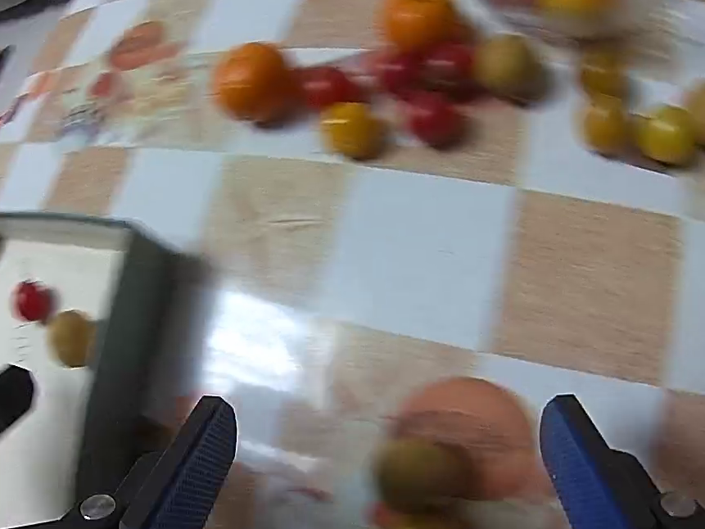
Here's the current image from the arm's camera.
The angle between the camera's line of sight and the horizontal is 65°.
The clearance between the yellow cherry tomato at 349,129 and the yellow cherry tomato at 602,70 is 81 mm.
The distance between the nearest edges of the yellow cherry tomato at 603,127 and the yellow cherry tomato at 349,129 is 79 mm.
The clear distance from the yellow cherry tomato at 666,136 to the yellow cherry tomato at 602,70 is 15 mm.
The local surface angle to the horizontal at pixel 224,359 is 0°.
